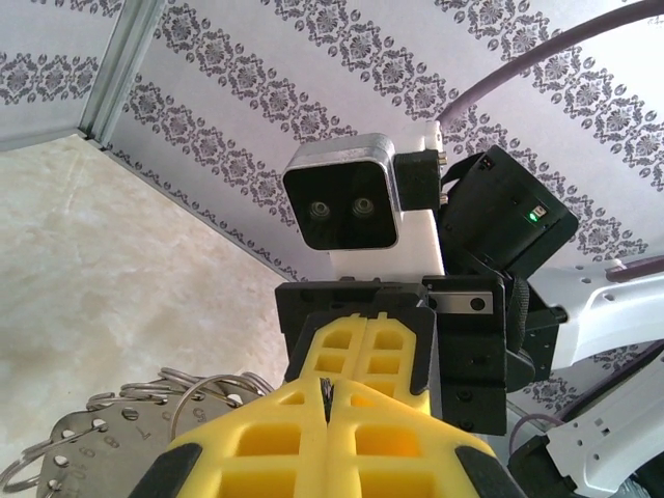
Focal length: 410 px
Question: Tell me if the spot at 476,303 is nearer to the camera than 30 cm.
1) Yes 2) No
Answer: 1)

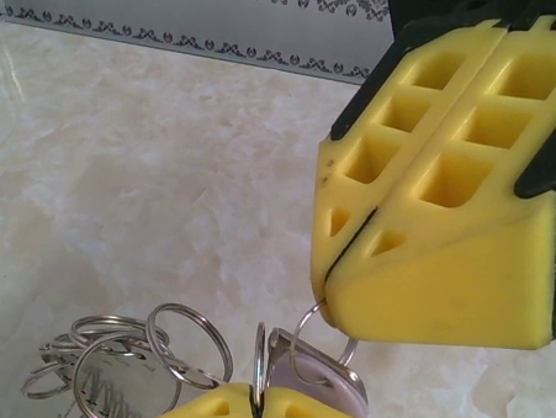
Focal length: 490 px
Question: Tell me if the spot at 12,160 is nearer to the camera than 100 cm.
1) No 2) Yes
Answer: 2)

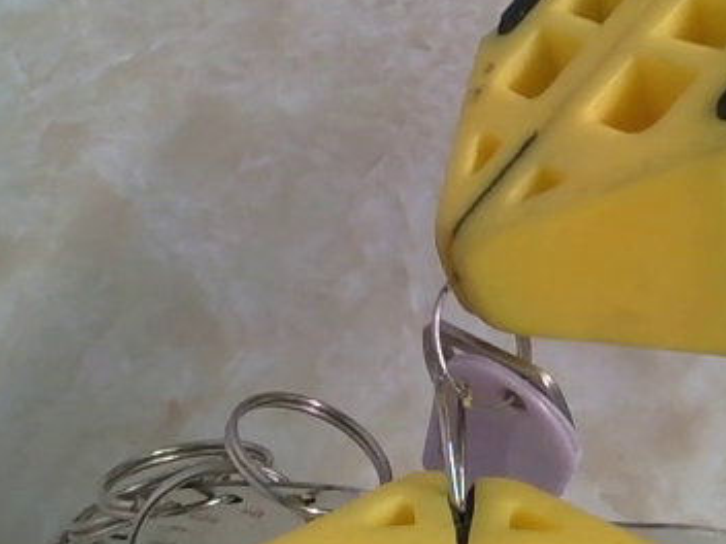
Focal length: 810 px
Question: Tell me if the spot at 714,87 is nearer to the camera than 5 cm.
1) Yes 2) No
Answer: 2)

